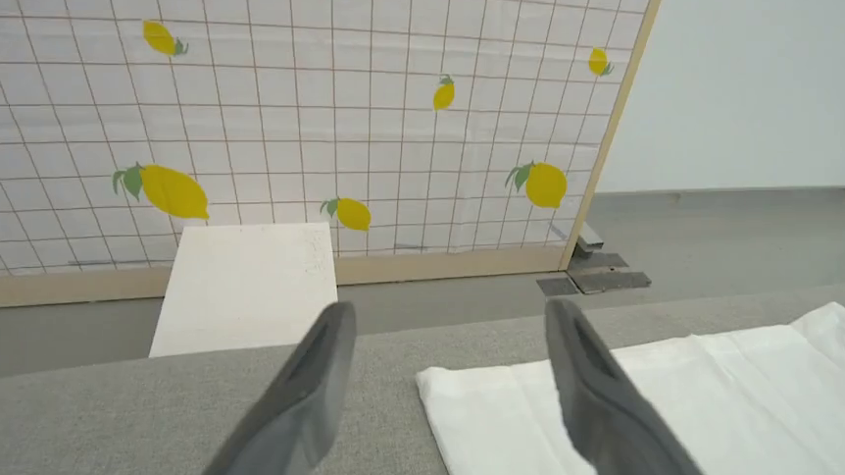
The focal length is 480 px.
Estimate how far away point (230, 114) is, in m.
0.653
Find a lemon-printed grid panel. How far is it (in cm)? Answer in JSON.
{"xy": [99, 95], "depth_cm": 59.8}
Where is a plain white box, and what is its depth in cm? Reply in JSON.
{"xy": [246, 286], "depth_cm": 66.9}
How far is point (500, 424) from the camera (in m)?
0.272
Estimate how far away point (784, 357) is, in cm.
33.8
